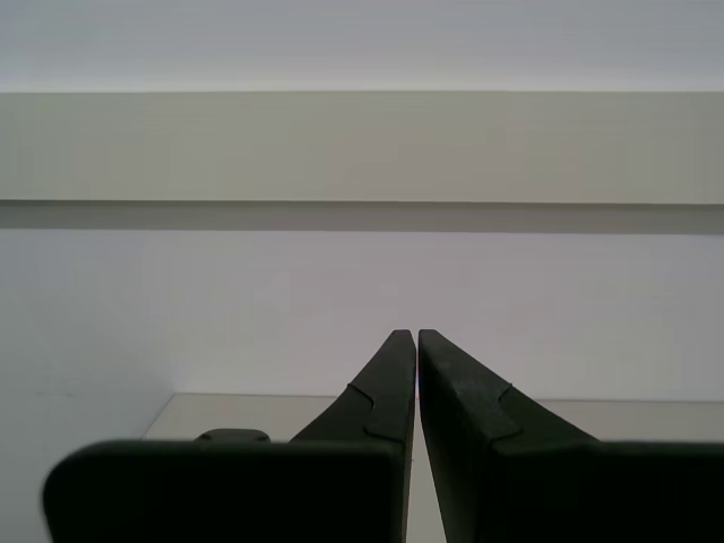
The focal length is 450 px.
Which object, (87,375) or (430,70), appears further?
(87,375)

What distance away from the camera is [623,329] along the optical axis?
578mm

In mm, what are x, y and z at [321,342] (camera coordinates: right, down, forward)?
(-63, 85, 586)

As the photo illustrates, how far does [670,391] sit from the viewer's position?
60.8cm

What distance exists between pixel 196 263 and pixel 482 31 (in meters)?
0.417

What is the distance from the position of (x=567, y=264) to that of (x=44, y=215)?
2.078 ft

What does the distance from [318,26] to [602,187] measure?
34.4 cm

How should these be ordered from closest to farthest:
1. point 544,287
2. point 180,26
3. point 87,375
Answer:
point 180,26 → point 544,287 → point 87,375

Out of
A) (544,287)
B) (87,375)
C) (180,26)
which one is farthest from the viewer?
(87,375)

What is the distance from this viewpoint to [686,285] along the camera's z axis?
0.557 metres

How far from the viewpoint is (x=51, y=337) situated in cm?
58.4

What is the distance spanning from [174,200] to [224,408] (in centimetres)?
27.7

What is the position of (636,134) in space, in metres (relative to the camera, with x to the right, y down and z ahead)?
(0.277, -0.149, 0.460)

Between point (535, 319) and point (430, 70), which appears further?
point (535, 319)

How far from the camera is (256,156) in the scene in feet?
1.528

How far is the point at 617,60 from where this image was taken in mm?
467

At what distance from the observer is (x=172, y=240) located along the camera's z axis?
53.8 centimetres

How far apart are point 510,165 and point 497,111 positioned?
2.24 inches

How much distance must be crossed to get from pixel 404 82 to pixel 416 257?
7.81 inches

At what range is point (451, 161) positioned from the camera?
46.6 cm

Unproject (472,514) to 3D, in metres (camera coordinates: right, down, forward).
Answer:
(0.015, 0.035, 0.065)

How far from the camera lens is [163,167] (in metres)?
0.474
